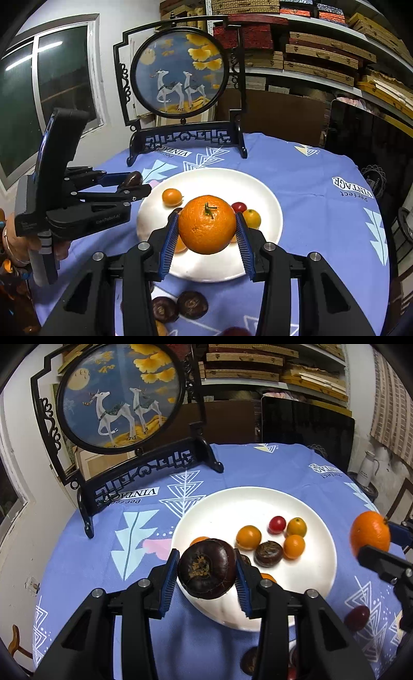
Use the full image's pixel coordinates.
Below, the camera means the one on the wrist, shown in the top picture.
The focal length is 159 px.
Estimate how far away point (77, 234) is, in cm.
8.9
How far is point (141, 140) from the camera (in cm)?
51.3
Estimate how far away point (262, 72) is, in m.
0.909
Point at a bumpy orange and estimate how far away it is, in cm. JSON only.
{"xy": [207, 224], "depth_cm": 9.8}
